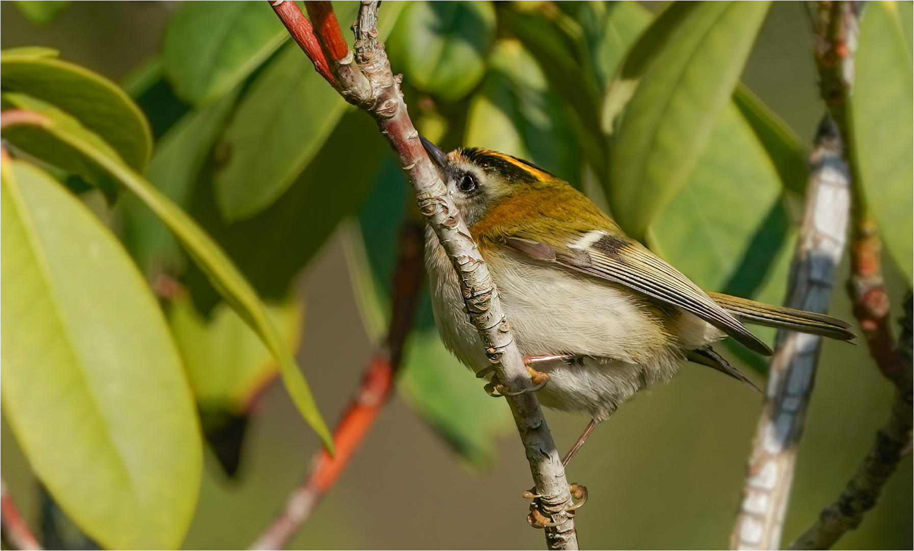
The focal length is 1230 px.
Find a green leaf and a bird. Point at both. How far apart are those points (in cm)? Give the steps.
Green leaf: at (199, 253), depth: about 21.2 cm
Bird: at (582, 291), depth: about 23.2 cm
Offset in the image plane: about 6.9 cm
Depth offset = 23.2 - 21.2 = 2.0 cm
Distance = sqrt(offset in the image plane^2 + depth offset^2) = sqrt(6.9^2 + 2.0^2) = 7.2 cm
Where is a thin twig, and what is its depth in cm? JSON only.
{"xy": [796, 350], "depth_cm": 23.9}
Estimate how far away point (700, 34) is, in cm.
21.8
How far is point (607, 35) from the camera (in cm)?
24.3
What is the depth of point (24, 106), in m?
0.22
